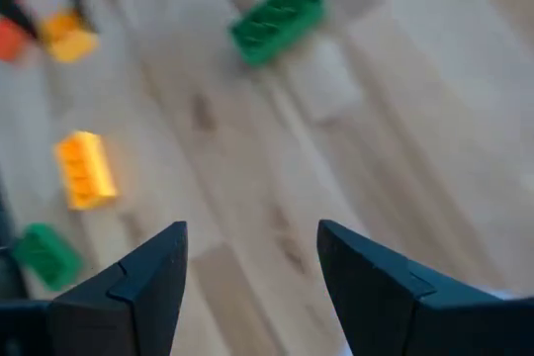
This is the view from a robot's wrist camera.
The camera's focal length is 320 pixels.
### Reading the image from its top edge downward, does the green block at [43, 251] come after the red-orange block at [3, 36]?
yes

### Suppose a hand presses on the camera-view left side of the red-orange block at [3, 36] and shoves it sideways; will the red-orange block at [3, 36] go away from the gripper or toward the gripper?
toward the gripper

